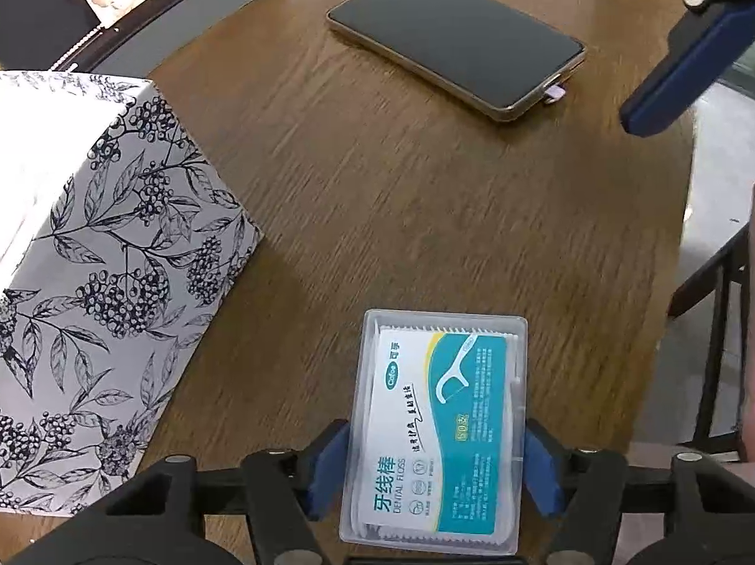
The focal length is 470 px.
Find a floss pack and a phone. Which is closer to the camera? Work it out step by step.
Floss pack: pixel (435, 456), depth ≈ 12.3 cm
Phone: pixel (480, 50), depth ≈ 21.9 cm
Compare the depths: 12.3 < 21.9
Answer: floss pack
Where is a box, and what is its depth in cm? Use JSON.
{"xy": [86, 237], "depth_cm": 11.0}
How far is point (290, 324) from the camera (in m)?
0.181
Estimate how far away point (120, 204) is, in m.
0.120
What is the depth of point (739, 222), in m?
1.040
